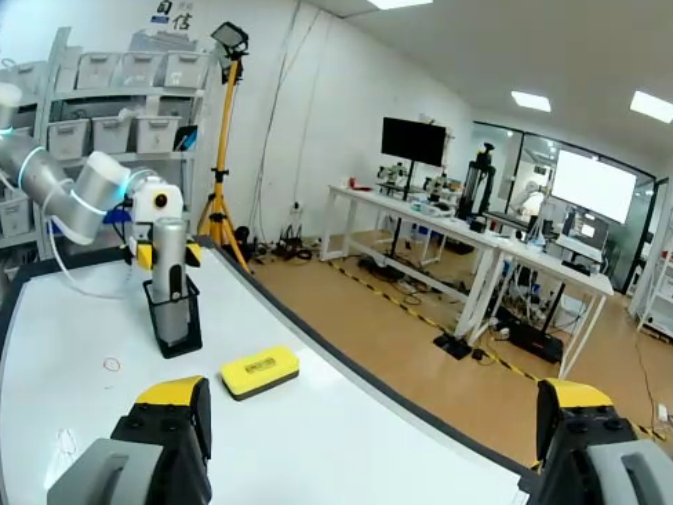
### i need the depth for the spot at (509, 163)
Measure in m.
4.67 meters

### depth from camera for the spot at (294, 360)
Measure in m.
0.39 meters

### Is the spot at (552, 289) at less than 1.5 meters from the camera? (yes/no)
no

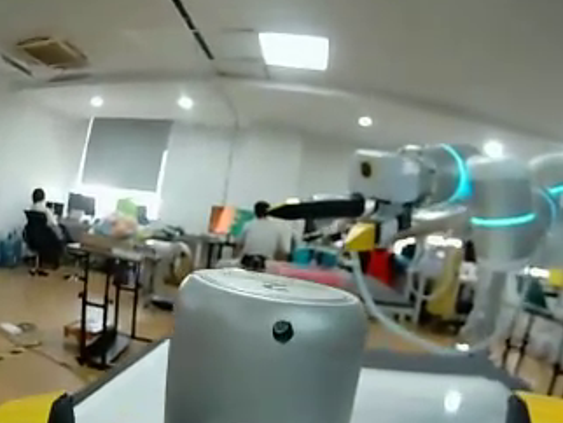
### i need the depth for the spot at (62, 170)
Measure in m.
5.00 meters

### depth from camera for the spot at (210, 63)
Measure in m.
3.69 meters

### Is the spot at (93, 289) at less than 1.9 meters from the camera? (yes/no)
no

